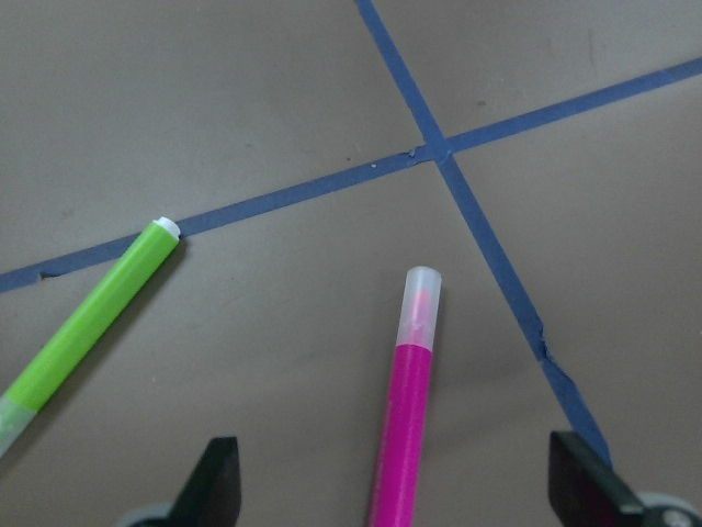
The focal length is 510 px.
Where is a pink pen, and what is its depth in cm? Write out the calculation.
Position in the image: (403, 430)
Edges: (388, 395), (425, 400)
Apparent size = √((425 - 388)² + (400 - 395)²) = 37 px
Actual size ≈ 1.5 cm
Depth = focal length × actual size / apparent size = 510 × 1.5 / 37 = 20.7 cm
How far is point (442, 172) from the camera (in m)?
0.257
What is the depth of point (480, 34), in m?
0.295
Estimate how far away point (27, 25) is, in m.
0.313
